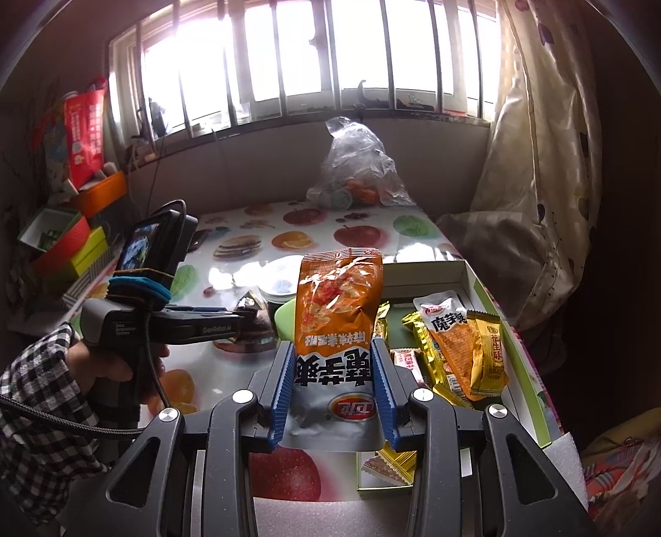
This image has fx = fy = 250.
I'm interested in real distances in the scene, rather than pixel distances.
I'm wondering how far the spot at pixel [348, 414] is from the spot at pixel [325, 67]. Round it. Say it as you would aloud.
Seventy-eight centimetres.
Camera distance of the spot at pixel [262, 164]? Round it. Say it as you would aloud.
Sixty centimetres.
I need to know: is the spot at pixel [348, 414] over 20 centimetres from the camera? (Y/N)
N.
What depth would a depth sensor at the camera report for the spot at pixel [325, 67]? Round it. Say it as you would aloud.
Fifty-two centimetres.
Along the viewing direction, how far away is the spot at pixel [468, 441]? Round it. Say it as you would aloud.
Six centimetres.
